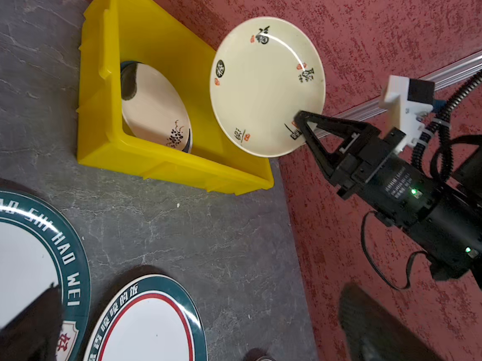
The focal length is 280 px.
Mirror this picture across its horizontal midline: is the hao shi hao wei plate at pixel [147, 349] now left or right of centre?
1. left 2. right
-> 1. left
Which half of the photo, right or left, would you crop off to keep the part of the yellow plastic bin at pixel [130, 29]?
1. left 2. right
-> 2. right
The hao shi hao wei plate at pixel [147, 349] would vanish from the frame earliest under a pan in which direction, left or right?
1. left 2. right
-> 2. right
